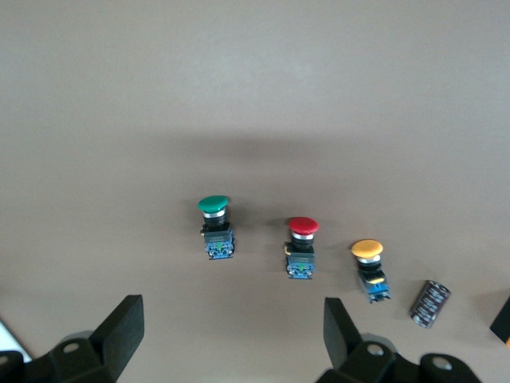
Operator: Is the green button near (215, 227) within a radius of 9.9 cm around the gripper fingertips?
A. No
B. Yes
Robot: A
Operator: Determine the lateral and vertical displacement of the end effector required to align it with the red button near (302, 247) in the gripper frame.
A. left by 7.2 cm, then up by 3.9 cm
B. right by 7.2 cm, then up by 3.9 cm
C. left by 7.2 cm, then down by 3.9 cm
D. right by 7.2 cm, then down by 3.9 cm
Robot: D
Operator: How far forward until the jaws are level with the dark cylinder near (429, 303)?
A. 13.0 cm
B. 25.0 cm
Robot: B
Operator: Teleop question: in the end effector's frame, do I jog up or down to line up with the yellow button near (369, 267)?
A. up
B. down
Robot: B
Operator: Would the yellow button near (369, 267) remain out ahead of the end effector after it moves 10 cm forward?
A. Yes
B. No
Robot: A
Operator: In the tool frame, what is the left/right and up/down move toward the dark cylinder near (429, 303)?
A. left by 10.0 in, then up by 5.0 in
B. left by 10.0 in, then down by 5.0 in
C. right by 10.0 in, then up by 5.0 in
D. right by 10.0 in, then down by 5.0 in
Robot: D
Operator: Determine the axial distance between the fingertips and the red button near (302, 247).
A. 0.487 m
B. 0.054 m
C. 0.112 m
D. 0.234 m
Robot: D
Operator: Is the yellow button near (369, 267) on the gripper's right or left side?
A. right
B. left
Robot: A
